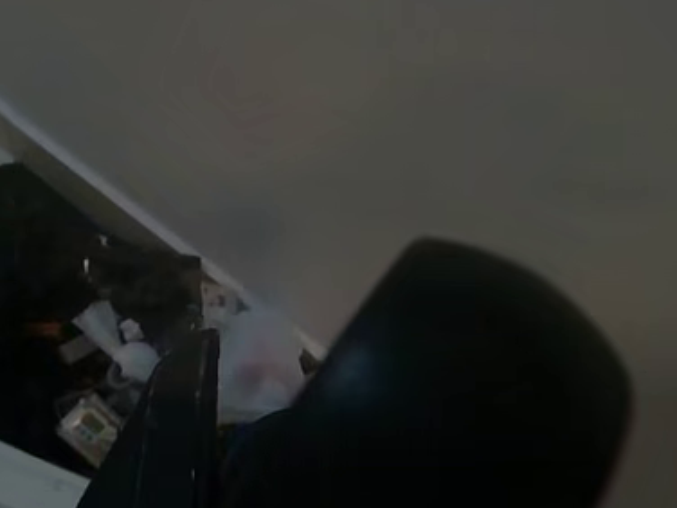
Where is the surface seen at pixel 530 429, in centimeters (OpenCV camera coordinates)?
(1.9, 1.8, 7.5)

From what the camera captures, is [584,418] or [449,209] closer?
[584,418]

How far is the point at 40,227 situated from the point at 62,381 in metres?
0.19

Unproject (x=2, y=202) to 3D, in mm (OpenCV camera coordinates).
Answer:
(-418, -65, 856)

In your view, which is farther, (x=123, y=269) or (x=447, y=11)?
(x=123, y=269)

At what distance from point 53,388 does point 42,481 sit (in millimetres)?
103

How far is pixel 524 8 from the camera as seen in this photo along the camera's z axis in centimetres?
40.3

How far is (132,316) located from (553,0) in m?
0.55

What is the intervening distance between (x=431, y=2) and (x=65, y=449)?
0.56 m

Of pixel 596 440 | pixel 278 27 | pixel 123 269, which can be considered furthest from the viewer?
pixel 123 269

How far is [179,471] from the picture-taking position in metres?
0.08

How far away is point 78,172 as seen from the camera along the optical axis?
81.9cm

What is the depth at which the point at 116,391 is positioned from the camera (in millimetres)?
741

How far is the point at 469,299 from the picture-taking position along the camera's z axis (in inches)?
3.25

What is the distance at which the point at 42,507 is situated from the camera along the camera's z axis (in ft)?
2.23

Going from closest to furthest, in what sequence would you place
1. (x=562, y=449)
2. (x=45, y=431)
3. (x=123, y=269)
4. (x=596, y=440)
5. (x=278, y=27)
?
(x=562, y=449)
(x=596, y=440)
(x=278, y=27)
(x=45, y=431)
(x=123, y=269)

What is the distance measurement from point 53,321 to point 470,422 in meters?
0.76

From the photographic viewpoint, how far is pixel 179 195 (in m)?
0.73

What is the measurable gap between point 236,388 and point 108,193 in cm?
28.4

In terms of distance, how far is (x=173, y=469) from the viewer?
0.08 meters

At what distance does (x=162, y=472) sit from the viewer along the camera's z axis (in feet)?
0.25

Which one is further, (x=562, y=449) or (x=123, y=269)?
(x=123, y=269)

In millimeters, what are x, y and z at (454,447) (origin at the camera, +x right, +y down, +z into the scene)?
(12, 21, 79)
